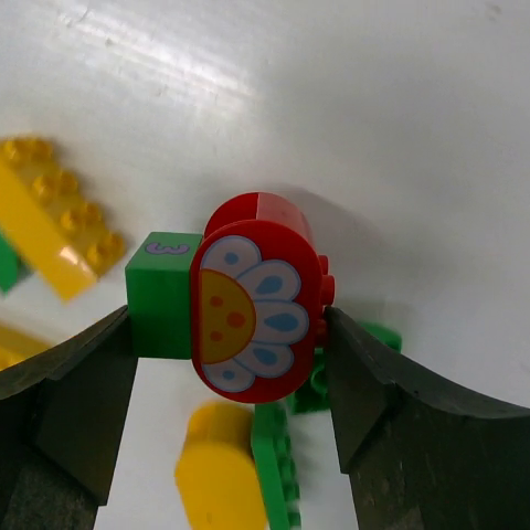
**Question:** Which of the two, the yellow lego near (x=12, y=177) or the small green brick near (x=157, y=273), is longer in real life?
**Answer:** The yellow lego

**Question:** In the photo, does the small green brick near (x=157, y=273) lie right or left of the yellow lego near (x=12, y=177)?
**Answer:** Right

**Question:** In the frame, which way do you look from the yellow lego near (x=12, y=177) to find the small green brick near (x=157, y=273): down or up?
**Answer:** Down

